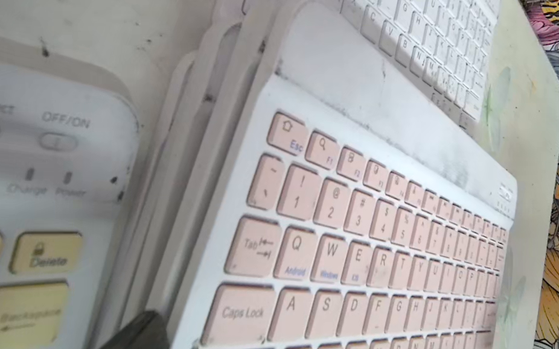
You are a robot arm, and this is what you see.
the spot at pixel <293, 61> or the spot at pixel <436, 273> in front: spot at pixel <293, 61>
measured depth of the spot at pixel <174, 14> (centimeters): 13
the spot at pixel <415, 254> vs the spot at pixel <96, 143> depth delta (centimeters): 7
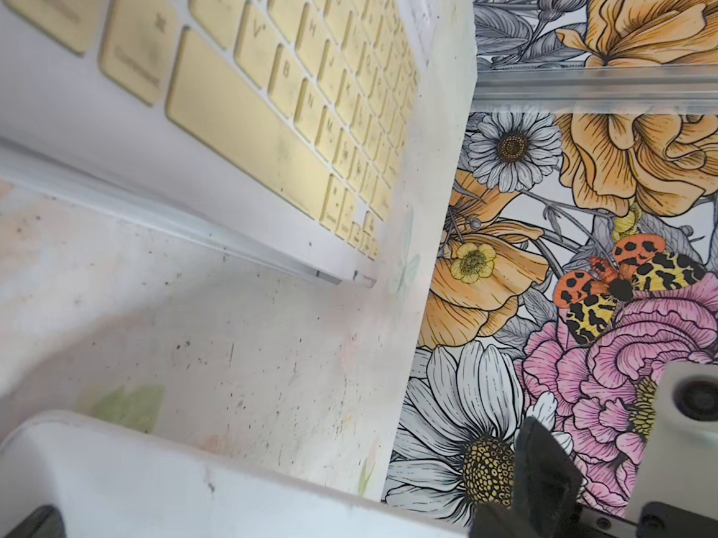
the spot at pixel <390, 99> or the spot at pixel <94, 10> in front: spot at pixel <94, 10>
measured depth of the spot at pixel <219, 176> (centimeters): 10
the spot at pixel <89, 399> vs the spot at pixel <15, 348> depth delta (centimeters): 2
